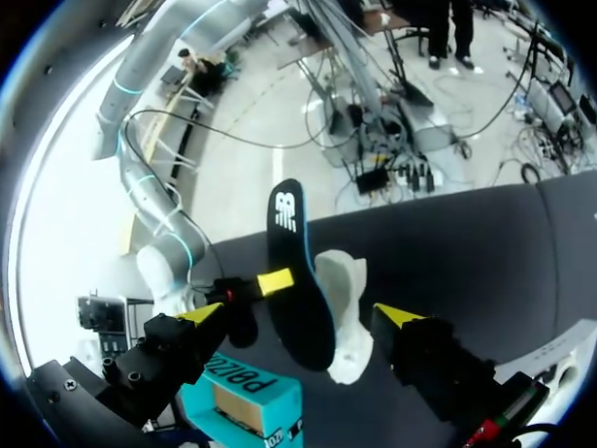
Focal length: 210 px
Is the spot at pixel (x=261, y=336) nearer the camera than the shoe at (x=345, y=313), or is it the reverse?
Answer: the shoe at (x=345, y=313)
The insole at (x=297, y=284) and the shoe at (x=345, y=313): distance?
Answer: 0.142 m
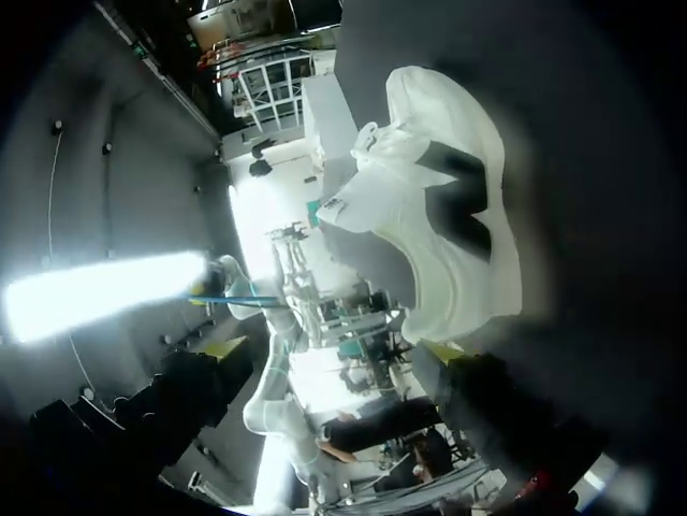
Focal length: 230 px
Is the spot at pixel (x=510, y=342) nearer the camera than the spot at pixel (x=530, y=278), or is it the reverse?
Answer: the spot at pixel (x=530, y=278)
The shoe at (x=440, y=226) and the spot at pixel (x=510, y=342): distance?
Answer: 0.164 m
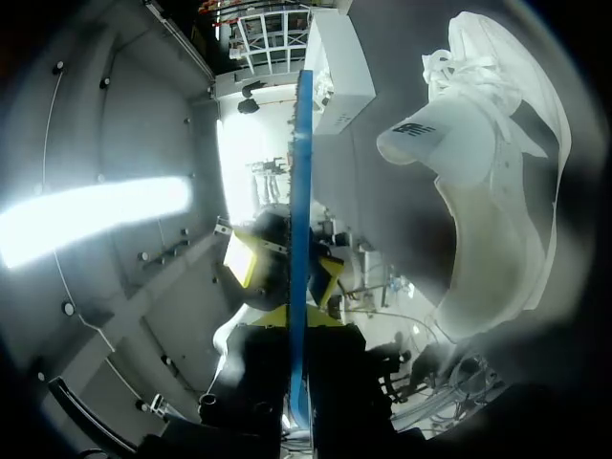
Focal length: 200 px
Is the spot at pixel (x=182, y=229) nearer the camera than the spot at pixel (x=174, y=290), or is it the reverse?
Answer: the spot at pixel (x=174, y=290)
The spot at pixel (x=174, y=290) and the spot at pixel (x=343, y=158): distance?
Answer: 3.103 m
